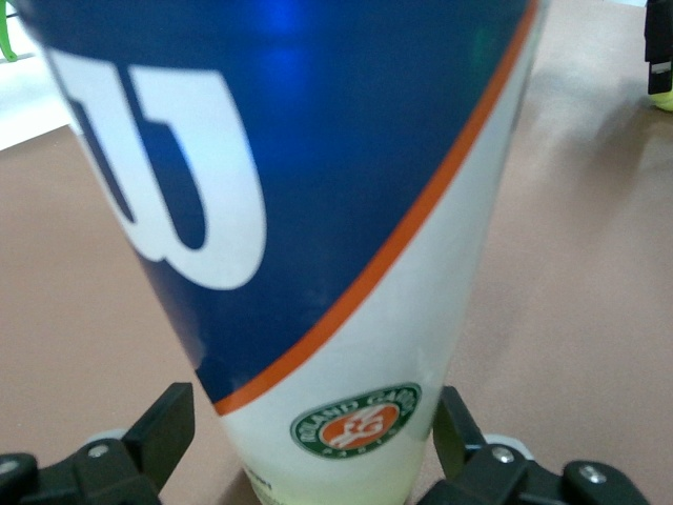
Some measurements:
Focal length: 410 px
Q: The surface at [300, 246] or the surface at [158, 415], which one's closer? Tell me briefly.
A: Looks like the surface at [300, 246].
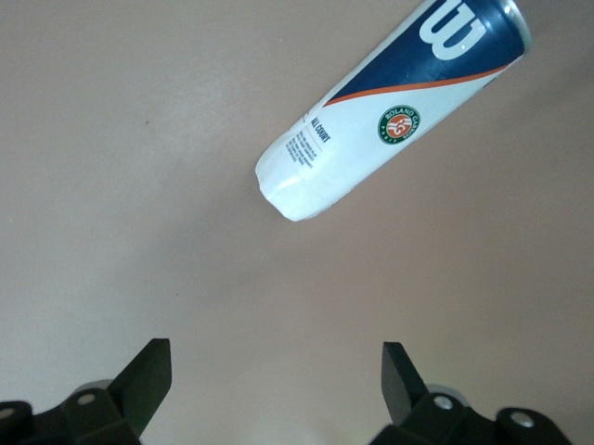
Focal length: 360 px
Q: The surface at [324, 425] or the surface at [126, 225], which one's closer? Tell me briefly.
A: Looks like the surface at [126, 225].
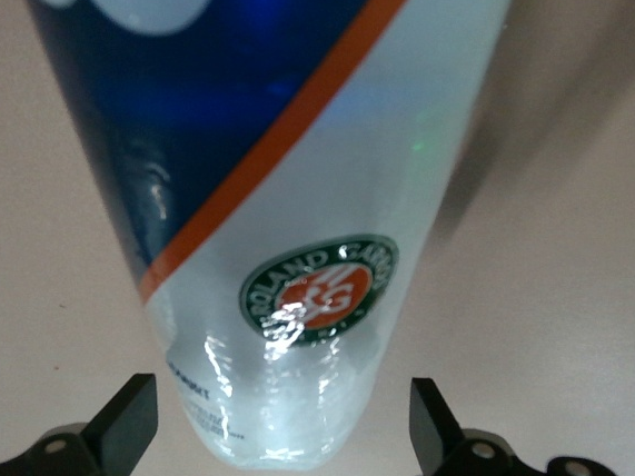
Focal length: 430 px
Q: The surface at [603, 263] or the surface at [440, 351], which one's closer? Tell me briefly.
A: Looks like the surface at [603, 263].
